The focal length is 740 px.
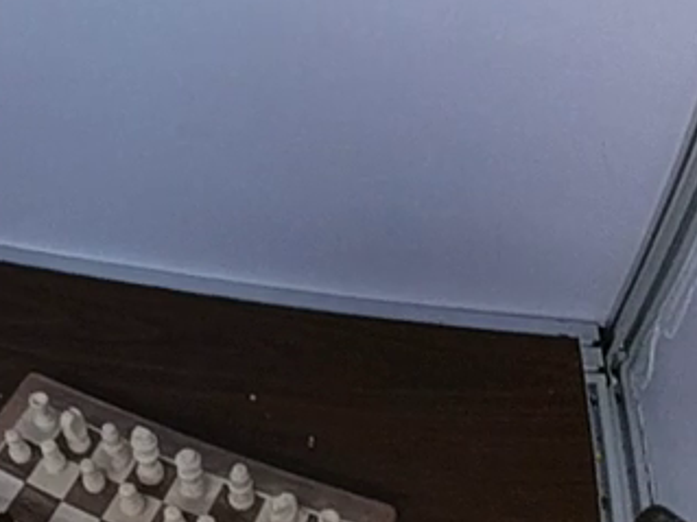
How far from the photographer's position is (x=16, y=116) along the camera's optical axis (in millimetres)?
564

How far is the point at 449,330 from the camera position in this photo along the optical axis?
62.8 cm

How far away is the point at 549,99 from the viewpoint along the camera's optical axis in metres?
0.516

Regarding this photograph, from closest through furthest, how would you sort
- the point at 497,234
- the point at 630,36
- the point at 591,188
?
the point at 630,36, the point at 591,188, the point at 497,234

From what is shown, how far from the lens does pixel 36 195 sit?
617 millimetres

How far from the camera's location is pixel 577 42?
485 millimetres

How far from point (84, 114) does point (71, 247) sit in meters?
0.151

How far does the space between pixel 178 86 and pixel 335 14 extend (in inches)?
5.27

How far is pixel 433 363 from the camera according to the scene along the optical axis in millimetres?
602

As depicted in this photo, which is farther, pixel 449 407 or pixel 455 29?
pixel 449 407

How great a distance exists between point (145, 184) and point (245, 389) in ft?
0.617

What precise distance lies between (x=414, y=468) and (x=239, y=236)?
0.797ft

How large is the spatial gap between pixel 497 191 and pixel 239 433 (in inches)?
10.61

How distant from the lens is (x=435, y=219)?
59.6 centimetres

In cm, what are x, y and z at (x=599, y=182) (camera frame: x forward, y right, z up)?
(56.1, 19.8, 5.8)

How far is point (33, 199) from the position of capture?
62.0 centimetres

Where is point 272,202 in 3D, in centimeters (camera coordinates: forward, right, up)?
(59.9, -6.2, 4.8)

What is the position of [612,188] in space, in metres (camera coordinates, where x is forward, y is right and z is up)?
(0.564, 0.211, 0.053)

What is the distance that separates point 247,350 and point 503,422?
0.211m

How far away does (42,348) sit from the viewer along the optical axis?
57.5 centimetres

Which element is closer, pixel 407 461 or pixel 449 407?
pixel 407 461

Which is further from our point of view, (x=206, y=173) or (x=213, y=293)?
(x=213, y=293)

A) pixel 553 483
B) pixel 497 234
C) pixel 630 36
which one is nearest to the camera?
pixel 630 36
